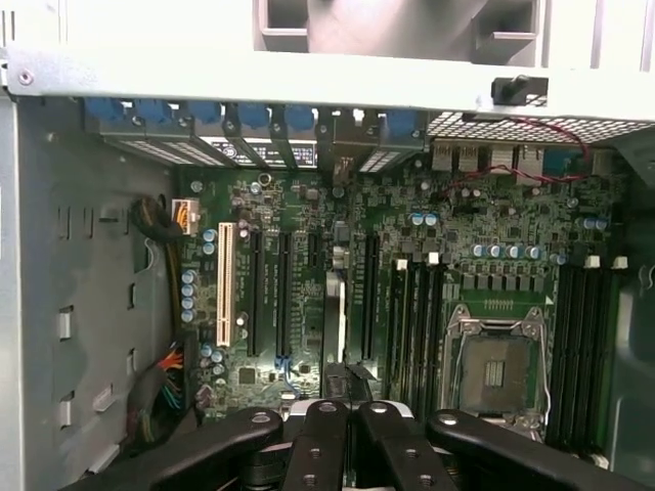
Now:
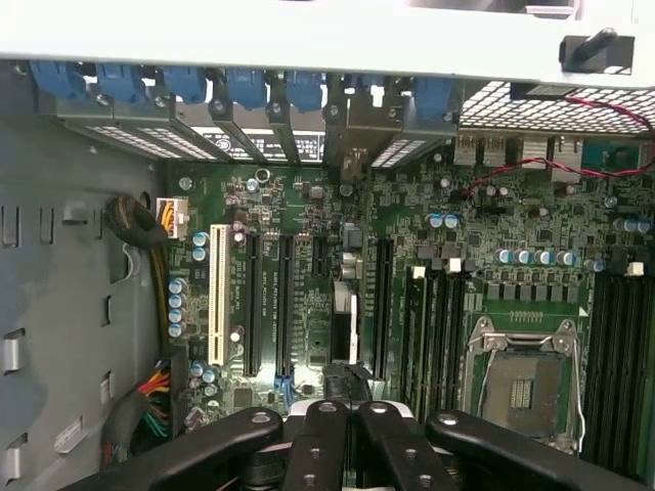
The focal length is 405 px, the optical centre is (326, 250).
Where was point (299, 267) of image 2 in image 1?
[297, 260]
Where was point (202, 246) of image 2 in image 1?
[211, 241]
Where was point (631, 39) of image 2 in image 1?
[546, 80]
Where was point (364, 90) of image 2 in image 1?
[348, 113]
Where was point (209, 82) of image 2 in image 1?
[222, 107]
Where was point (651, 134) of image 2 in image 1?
[601, 144]
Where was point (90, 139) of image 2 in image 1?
[121, 150]
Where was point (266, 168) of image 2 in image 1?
[268, 173]
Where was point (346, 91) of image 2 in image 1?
[333, 113]
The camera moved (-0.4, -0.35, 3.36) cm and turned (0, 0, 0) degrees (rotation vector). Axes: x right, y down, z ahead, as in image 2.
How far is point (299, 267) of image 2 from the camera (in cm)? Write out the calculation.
Same point in image 1: (297, 260)
Lens distortion: small
With the camera's turn undone = (297, 260) rotated by (0, 0, 0) degrees = (297, 260)
Disparity in y = 260 - 267 = -7 px, too small to triangulate
Estimated depth ~ 25.6 cm
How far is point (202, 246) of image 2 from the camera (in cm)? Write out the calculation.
Same point in image 1: (211, 241)
Lens distortion: small
With the camera's turn undone = (211, 241) rotated by (0, 0, 0) degrees = (211, 241)
Disparity in x = 211 - 202 = 9 px, too small to triangulate
Estimated depth ~ 24.9 cm
